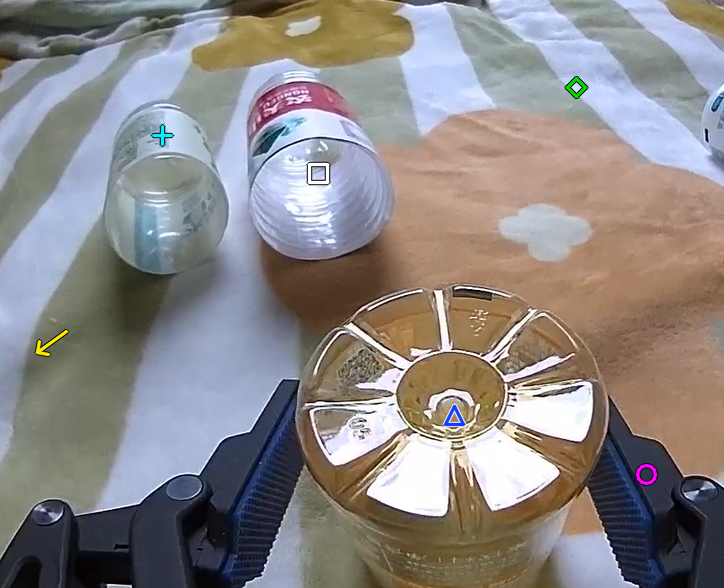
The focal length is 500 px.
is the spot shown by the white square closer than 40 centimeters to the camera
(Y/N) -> Y.
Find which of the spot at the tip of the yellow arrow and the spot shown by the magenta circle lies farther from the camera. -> The spot at the tip of the yellow arrow.
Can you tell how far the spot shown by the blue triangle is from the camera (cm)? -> 9.8 centimeters.
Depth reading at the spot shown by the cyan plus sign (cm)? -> 24.0 centimeters.
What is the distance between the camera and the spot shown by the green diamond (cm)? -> 40.3 centimeters.
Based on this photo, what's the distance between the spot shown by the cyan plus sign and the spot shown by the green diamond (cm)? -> 35.6 centimeters.
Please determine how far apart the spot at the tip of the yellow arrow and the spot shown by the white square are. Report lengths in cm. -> 17.7 centimeters.
